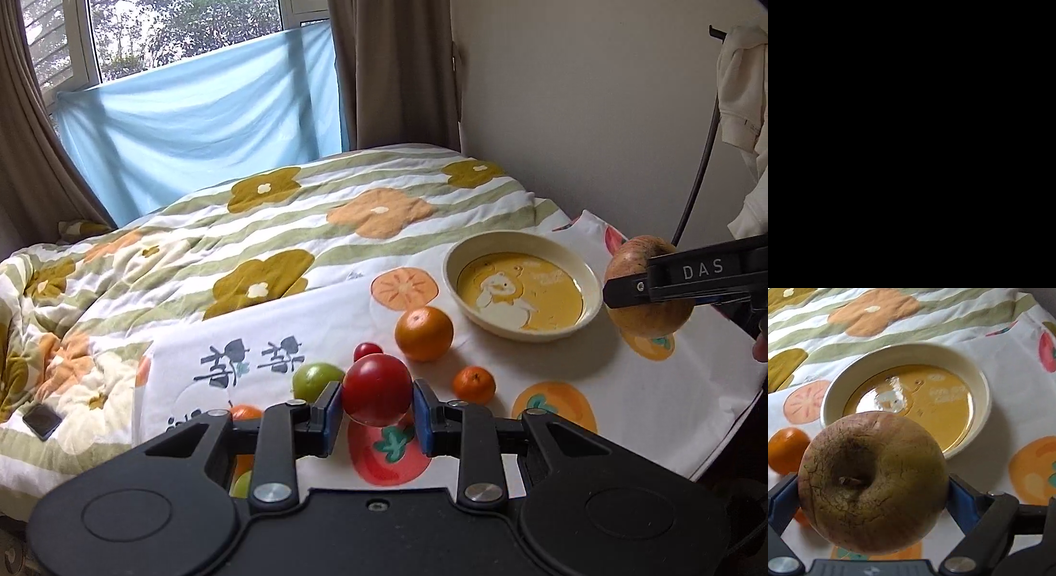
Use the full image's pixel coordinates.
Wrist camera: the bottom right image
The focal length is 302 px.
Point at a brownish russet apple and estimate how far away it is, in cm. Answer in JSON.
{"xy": [873, 482], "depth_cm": 11.1}
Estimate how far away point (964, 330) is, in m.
0.73
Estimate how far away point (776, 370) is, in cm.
82.3
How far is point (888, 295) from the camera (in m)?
0.96
